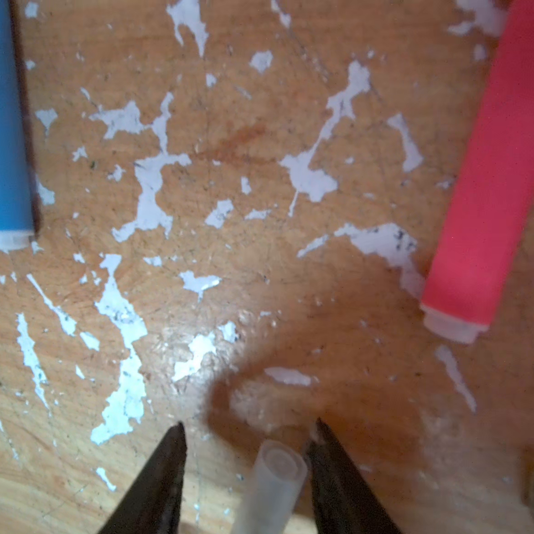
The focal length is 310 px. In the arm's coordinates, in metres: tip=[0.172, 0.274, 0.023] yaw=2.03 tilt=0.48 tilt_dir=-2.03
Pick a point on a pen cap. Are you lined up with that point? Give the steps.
Pen cap: pixel (259, 515)
Where the gripper would land: (252, 423)
Gap right in the image ≈ 0.005 m
Gap up in the image ≈ -0.022 m
Image right, in the arm's axes = (cos(yaw), sin(yaw)) = (cos(2.03), sin(2.03)) = (-0.443, 0.896)
Image up, in the arm's axes = (-sin(yaw), cos(yaw)) = (-0.896, -0.443)
Move = gap right × image right + gap up × image up = 0.005 × (-0.443, 0.896) + (-0.022) × (-0.896, -0.443) = (0.017, 0.014) m
New position = tip + move = (0.172, 0.274) + (0.017, 0.014) = (0.189, 0.288) m
Distance to move = √(0.017² + 0.014²) = 0.022 m
Lined up (within 0.02 m)? 0.022 ≥ 0.02, so no
